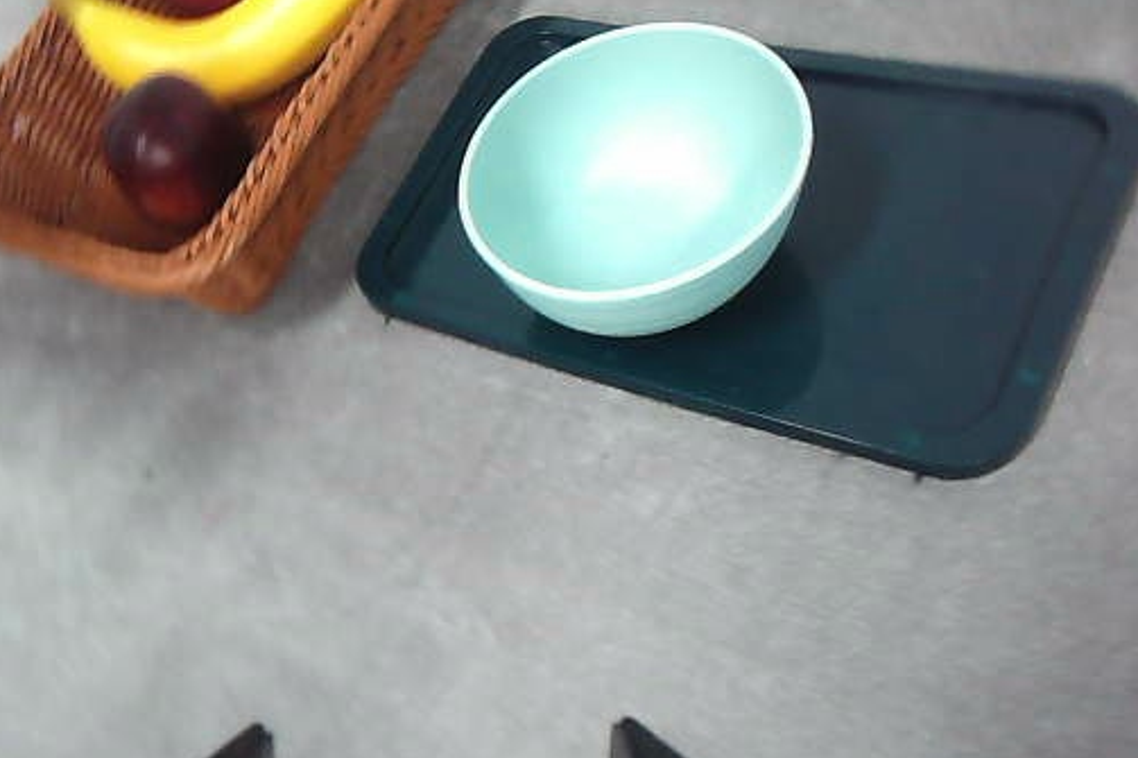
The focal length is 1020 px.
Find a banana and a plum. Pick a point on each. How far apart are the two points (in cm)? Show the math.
Banana: at (227, 46), depth ≈ 47.4 cm
Plum: at (173, 150), depth ≈ 43.9 cm
Gap in the image plane ≈ 6.2 cm
Depth gap = 47.4 - 43.9 = 3.5 cm
Straight-line distance = sqrt(gap in the image plane^2 + depth gap^2) = sqrt(6.2^2 + 3.5^2) = 7.1 cm
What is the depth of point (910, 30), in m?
0.410
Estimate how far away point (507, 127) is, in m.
0.382
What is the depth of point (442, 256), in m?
0.439
